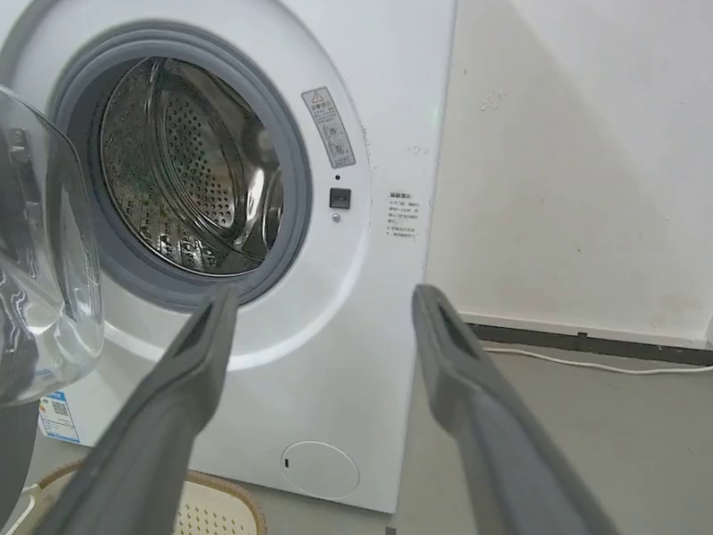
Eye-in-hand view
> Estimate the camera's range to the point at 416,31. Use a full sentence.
From where the picture was taken, the point at 416,31 is about 0.382 m away.
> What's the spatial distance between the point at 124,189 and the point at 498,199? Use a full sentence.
Measured in 3D, the distance from the point at 124,189 to the point at 498,199 is 0.722 m.
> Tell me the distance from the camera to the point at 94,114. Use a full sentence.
The depth at the point at 94,114 is 0.515 m.
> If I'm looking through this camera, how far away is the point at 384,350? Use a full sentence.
From where the picture was taken, the point at 384,350 is about 0.512 m away.
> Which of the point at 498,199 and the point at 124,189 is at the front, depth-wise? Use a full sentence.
In the comparison between the point at 498,199 and the point at 124,189, the closer to the camera is the point at 124,189.
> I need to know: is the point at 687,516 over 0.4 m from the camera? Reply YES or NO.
YES
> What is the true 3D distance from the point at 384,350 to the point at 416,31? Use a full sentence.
Measured point to point, the point at 384,350 and the point at 416,31 are 0.325 m apart.
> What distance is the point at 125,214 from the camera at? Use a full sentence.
The point at 125,214 appears at a camera distance of 0.624 m.
